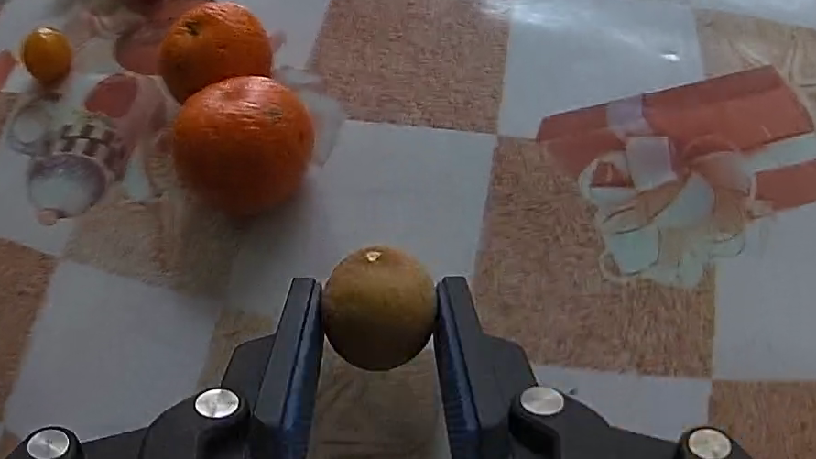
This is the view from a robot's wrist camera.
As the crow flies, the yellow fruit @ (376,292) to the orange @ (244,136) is 5.8 centimetres.
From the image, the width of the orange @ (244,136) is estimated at 3.8 centimetres.
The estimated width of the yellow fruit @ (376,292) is 2.2 centimetres.
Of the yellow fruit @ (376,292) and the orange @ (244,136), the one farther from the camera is the orange.
